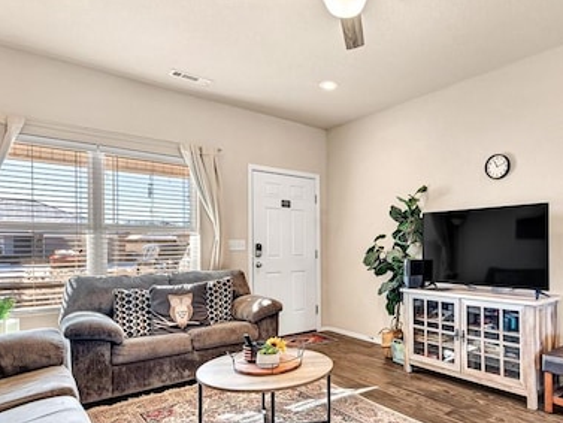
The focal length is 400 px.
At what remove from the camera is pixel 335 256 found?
5211 millimetres

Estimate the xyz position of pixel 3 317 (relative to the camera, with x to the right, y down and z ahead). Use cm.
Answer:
(-194, 79, 324)

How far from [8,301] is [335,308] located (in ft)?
10.9

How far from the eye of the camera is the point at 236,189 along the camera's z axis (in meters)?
4.78

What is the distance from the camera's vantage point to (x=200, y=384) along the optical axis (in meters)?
2.28

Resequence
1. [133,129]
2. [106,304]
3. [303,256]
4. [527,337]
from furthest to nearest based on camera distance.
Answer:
[303,256] → [133,129] → [106,304] → [527,337]

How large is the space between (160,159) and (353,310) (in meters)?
2.77

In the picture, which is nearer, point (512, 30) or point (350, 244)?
point (512, 30)

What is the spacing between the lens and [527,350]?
98.0 inches

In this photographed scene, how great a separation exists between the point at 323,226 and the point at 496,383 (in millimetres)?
3124

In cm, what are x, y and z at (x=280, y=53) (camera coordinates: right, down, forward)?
(3, -129, 343)

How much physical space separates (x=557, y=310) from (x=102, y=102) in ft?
14.4

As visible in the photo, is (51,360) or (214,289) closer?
(51,360)

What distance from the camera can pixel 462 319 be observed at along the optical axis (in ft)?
9.70

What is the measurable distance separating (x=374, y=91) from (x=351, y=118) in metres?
0.92

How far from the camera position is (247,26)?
3067 millimetres

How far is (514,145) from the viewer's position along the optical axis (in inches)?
126

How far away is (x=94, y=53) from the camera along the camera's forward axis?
12.2 ft

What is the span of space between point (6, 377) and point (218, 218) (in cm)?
236

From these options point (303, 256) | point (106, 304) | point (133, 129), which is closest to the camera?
point (106, 304)

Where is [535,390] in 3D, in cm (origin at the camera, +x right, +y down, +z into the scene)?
(179, 127, 242)

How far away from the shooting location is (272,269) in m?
4.97

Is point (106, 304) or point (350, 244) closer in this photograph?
point (106, 304)
